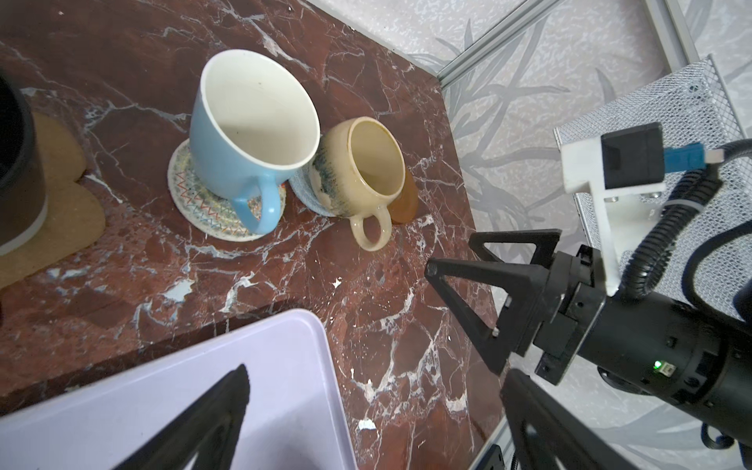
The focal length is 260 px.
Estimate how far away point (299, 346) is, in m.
0.275
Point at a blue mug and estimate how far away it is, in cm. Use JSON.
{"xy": [254, 120], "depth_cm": 24.4}
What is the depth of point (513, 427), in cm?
8.8
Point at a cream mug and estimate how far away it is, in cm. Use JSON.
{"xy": [356, 170], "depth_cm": 25.8}
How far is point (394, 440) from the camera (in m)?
0.333
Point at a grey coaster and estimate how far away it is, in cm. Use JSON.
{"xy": [301, 187], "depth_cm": 31.8}
